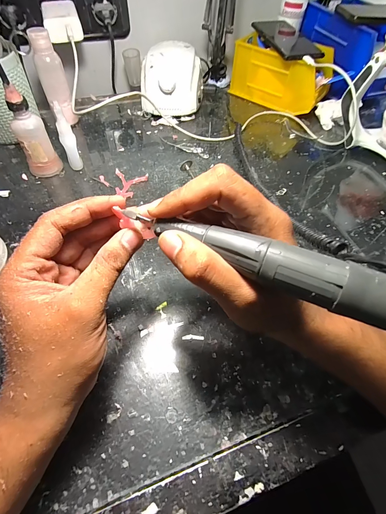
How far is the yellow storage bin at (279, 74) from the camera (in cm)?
51.5
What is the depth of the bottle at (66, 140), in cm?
36.4
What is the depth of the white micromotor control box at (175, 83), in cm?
48.4
